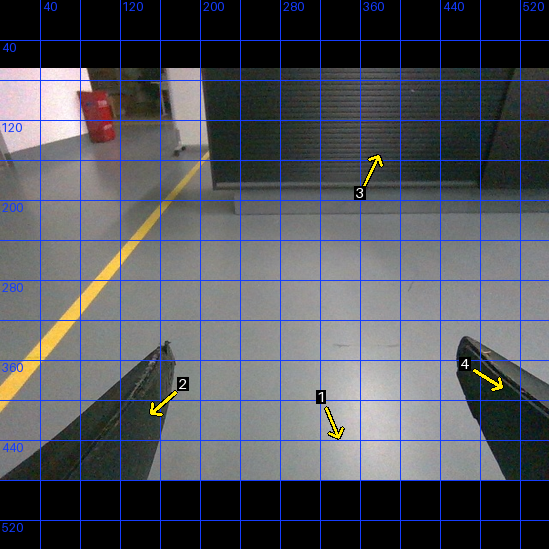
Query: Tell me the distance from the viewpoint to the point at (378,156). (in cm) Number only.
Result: 173
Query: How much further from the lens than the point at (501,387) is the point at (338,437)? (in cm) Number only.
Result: 65
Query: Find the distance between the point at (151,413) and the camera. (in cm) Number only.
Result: 8
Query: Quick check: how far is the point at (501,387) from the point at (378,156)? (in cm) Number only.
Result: 182
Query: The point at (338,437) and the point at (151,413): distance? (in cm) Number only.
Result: 73
